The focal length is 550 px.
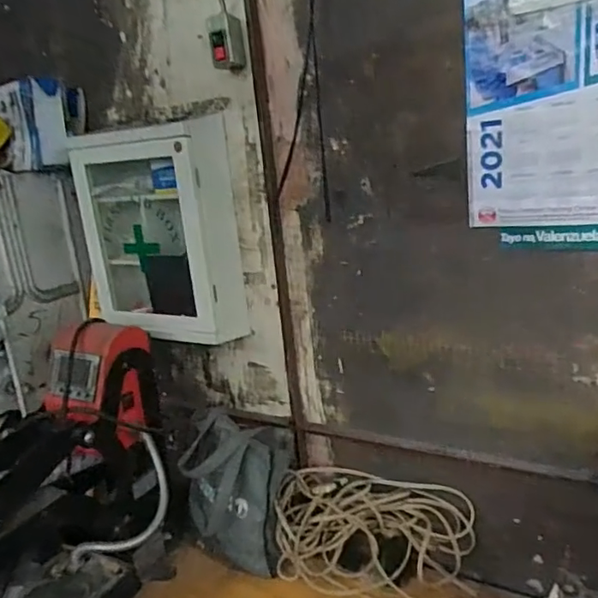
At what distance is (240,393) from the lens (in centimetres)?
117.3

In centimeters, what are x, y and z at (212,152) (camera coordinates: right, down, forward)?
(-15.5, -26.4, 98.4)

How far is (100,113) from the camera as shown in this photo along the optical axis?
1202mm

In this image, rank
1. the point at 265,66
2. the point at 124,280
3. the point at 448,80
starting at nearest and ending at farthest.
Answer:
the point at 448,80, the point at 265,66, the point at 124,280

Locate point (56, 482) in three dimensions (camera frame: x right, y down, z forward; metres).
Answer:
(-0.417, 0.317, 0.940)

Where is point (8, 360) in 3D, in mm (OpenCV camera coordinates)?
(-570, 120, 1068)

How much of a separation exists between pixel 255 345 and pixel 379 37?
61.2 centimetres

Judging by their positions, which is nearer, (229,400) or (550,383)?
(550,383)

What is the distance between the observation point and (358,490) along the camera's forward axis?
40.47 inches

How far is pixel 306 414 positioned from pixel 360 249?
1.191ft

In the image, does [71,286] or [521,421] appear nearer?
[521,421]

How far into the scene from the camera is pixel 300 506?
1.037 metres

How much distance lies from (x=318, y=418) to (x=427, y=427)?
0.706 ft

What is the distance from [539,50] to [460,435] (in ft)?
2.027

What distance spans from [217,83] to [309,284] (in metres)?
0.407

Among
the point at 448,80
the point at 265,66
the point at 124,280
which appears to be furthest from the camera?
the point at 124,280

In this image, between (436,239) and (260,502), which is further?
(260,502)

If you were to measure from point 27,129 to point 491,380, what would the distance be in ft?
3.249

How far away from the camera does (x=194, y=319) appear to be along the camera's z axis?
1.030 metres

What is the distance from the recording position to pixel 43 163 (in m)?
1.069

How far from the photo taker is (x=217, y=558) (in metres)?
1.084

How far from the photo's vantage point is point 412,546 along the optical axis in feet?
3.138

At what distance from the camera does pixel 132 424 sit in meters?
1.013
